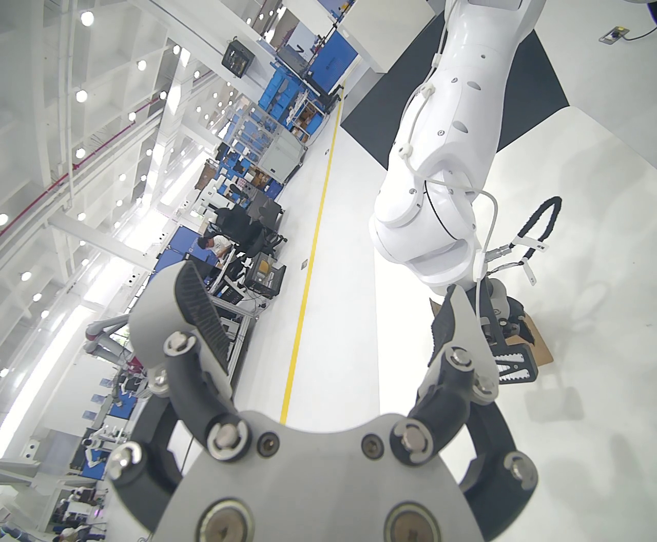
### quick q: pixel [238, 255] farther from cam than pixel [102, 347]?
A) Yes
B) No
A

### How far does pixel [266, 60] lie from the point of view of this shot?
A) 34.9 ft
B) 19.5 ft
B

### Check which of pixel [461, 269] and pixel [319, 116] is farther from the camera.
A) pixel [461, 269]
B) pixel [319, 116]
B

